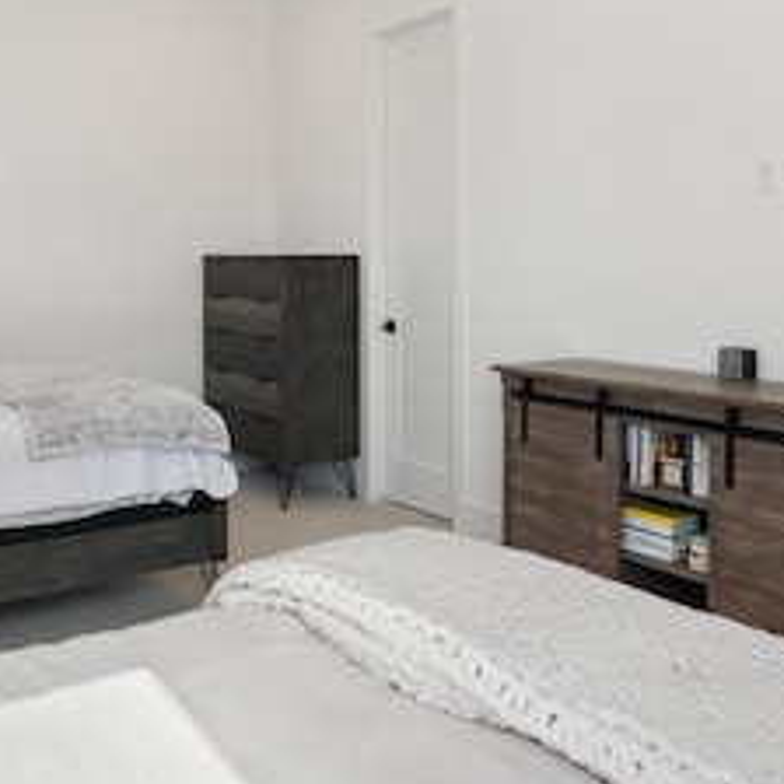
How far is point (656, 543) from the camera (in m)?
3.111
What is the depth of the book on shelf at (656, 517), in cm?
311.5
